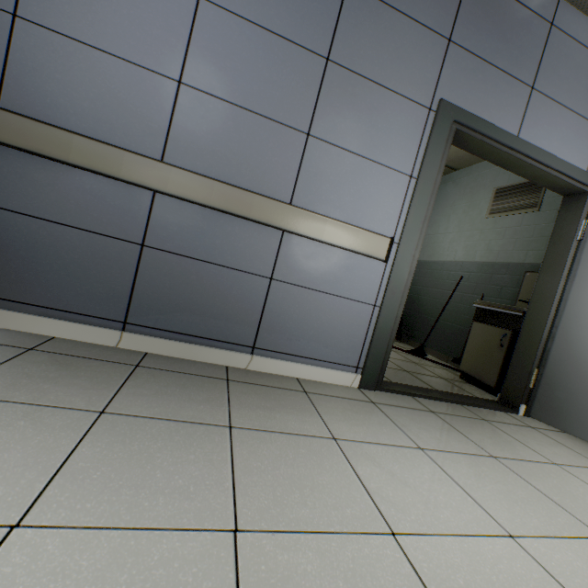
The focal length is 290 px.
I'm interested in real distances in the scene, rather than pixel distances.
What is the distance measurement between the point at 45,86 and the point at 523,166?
3.35m

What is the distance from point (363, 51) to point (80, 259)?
7.30 ft

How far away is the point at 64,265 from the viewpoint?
5.57ft

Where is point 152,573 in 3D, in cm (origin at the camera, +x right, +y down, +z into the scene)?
(-31, 61, 64)

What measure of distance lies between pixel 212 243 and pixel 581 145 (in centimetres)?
316

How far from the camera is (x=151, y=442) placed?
1.05 metres

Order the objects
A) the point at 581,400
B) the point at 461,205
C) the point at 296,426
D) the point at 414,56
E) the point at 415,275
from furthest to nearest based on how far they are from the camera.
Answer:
the point at 415,275, the point at 461,205, the point at 581,400, the point at 414,56, the point at 296,426

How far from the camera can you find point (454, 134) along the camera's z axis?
2.26 metres

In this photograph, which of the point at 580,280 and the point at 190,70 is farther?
the point at 580,280

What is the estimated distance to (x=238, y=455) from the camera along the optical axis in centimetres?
110

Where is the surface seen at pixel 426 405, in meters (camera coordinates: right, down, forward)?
(1.02, 0.86, 2.26)

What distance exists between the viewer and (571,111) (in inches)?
95.4

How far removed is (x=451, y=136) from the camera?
2180 millimetres

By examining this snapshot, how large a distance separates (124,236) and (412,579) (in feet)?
6.50

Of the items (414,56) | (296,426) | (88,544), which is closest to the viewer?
(88,544)

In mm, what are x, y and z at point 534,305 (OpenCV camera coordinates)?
(2266, 108, 2773)

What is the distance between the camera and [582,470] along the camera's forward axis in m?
1.81

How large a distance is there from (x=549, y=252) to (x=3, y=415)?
12.8 feet

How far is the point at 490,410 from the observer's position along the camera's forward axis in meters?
2.59

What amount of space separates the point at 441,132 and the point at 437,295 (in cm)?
347

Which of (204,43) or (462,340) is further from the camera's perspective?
(462,340)

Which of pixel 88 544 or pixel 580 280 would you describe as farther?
pixel 580 280

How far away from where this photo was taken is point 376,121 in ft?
6.68
